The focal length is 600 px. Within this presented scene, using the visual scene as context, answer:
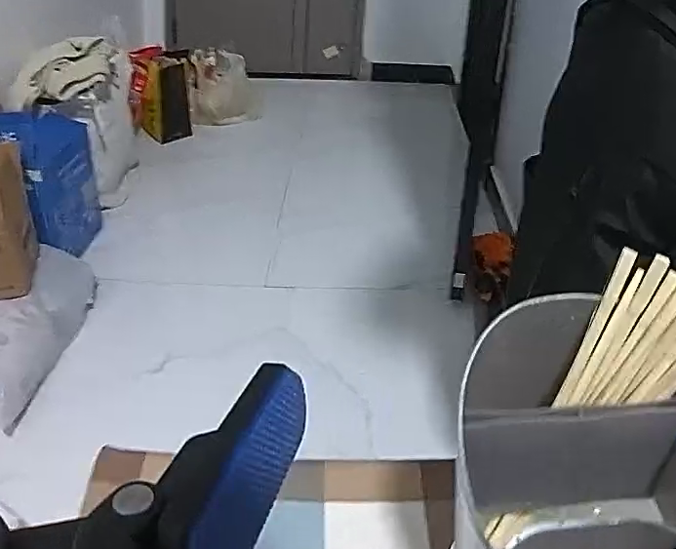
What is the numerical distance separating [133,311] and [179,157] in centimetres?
72.5

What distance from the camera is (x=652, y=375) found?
0.812 ft

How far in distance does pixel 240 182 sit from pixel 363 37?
1073mm

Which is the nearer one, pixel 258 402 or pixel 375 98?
pixel 258 402

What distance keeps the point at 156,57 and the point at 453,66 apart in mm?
1250

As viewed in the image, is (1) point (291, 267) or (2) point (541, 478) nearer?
(2) point (541, 478)

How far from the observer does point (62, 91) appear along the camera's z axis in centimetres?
124.7

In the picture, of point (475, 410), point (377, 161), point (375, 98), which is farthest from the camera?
point (375, 98)

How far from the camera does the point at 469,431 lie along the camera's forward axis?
9.66 inches

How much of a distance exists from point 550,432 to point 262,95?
2176mm

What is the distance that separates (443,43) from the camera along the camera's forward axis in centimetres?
234.1

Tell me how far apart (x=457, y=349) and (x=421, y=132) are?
1068mm

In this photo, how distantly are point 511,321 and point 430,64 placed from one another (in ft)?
7.688

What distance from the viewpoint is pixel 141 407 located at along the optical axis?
3.273ft

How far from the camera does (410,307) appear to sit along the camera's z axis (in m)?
1.218

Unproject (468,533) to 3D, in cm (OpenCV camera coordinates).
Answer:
(5.0, 11.2, 23.7)

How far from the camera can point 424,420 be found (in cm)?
97.6

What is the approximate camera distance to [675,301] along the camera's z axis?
233mm

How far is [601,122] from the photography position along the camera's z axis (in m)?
0.458

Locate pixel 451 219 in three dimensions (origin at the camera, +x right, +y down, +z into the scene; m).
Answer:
(0.286, -0.138, 1.502)

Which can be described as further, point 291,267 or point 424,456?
point 291,267

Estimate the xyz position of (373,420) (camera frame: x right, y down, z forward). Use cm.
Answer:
(5.1, 24.2, 98.0)

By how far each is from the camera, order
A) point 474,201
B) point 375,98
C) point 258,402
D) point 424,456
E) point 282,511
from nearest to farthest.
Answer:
point 258,402
point 282,511
point 424,456
point 474,201
point 375,98
